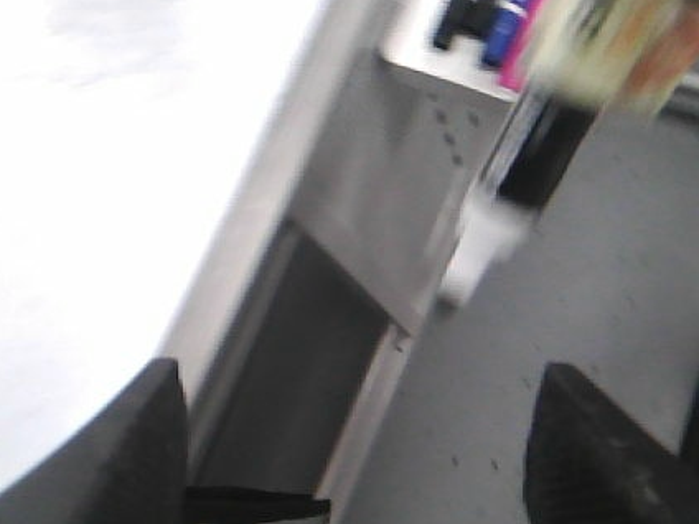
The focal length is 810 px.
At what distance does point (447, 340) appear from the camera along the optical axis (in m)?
1.10

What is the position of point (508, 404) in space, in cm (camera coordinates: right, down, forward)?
(20.4, 18.1, 106.1)

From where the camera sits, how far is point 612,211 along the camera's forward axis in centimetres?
109.5

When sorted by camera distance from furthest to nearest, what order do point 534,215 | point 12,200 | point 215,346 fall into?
point 215,346, point 12,200, point 534,215

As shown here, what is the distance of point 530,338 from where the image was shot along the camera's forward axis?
1.08 m

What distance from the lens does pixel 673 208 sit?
1.08 metres

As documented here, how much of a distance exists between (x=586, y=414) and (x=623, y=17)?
0.07 m

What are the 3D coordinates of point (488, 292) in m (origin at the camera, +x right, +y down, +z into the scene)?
(0.188, 0.041, 1.104)

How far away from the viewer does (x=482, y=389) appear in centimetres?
107.4

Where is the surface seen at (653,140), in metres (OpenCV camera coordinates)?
(0.417, -0.166, 1.105)

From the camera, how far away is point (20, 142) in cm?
24.6

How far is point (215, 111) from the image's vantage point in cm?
27.7

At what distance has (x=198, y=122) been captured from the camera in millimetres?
275

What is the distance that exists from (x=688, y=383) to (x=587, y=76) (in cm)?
97.2

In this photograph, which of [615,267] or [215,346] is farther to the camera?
[615,267]

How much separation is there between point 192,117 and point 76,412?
4.01 inches

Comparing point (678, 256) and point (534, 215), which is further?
point (678, 256)

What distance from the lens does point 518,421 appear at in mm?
1052

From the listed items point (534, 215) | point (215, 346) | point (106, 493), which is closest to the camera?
point (106, 493)

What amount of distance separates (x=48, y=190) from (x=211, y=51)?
0.07 m

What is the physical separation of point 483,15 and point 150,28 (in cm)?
24.5

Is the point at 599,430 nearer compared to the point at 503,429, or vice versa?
the point at 599,430

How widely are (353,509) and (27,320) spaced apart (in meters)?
0.88
